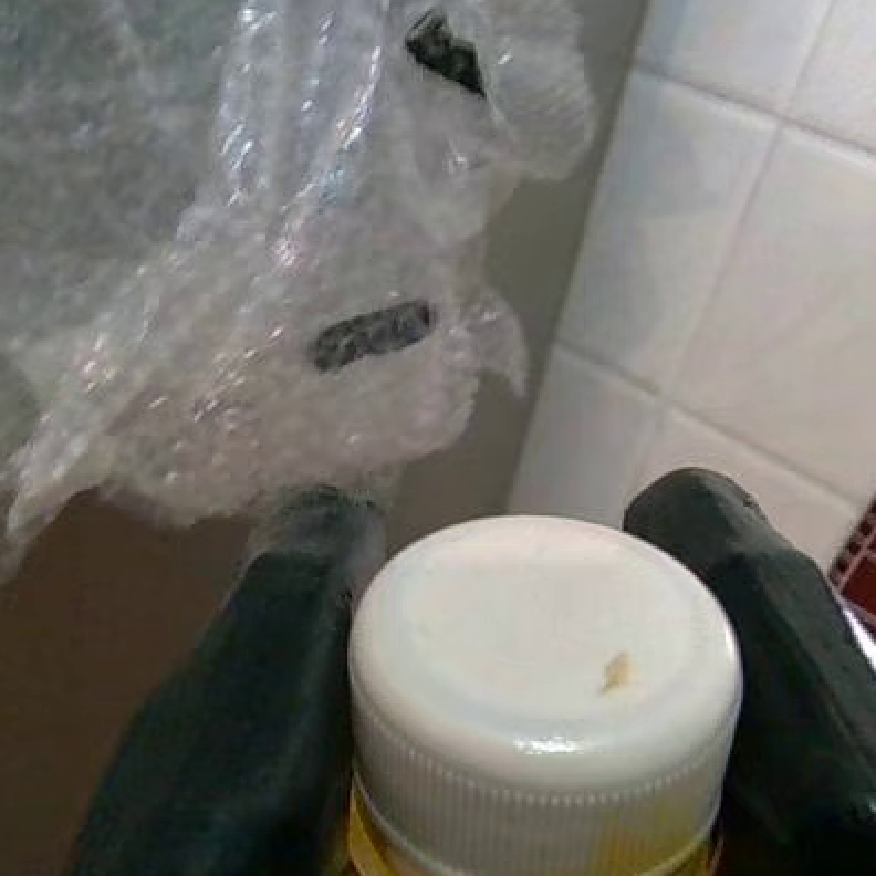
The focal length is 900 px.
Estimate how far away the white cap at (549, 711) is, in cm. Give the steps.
True span ≈ 2.6 cm
Edges: (355, 711), (737, 711)
Span in pixels = 737 - 355 = 382 px
Depth = focal length × true span / span in pixels = 900 × 2.6 / 382 = 6.1 cm
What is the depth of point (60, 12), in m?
0.208
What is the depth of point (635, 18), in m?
0.616
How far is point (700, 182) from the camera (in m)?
0.637
